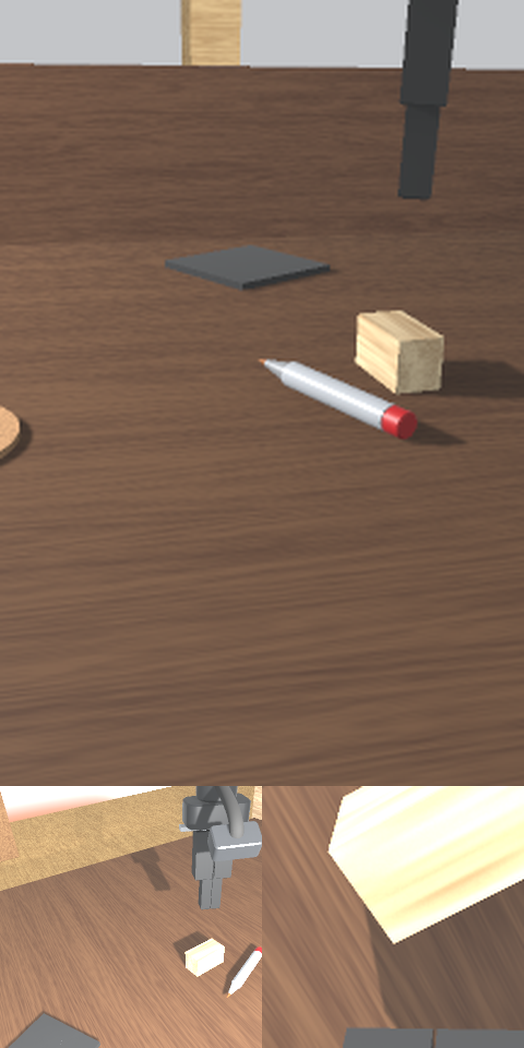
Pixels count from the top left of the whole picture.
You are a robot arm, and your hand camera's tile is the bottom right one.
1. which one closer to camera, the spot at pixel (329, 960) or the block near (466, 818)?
Pretty sure it's the block near (466, 818).
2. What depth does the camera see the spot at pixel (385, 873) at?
The depth is 23.8 cm.
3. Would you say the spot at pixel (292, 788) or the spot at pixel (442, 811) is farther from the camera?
the spot at pixel (292, 788)
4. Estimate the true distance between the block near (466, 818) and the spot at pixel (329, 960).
Straight line: 7.8 cm.
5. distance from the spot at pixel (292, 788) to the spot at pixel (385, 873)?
Approximately 4.3 cm.
